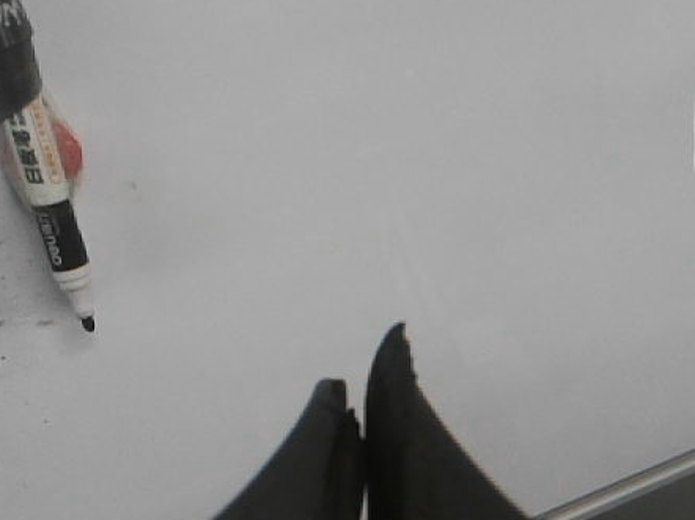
Need depth of the surface at column 433, row 401 from the camera. (in inches)
Maybe 16.5 in.
Depth to the surface at column 14, row 184, please. (in inches)
12.3 in, roughly.
How far off is the surface at column 665, row 190 from whoever took this picture? (in inches)
Close to 16.4 in.
How far from the camera would you say the surface at column 93, row 222 is? (in inches)
Approximately 13.3 in.
How far back from the lens is the surface at column 529, row 129? (in inches)
15.1 in.
Report the depth value at the surface at column 330, row 220. (in inches)
14.5 in.
